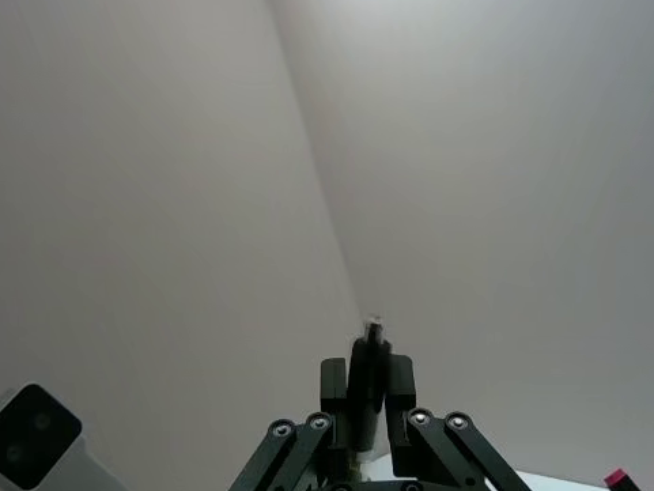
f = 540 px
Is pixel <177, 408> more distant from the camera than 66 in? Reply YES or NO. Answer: NO
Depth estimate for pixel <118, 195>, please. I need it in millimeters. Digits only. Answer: 691
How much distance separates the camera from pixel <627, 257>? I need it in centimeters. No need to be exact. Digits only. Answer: 53
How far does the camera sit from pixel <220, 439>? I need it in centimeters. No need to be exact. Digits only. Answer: 73
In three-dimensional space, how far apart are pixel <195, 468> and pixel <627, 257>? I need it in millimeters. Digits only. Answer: 572
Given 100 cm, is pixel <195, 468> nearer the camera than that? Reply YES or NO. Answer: YES
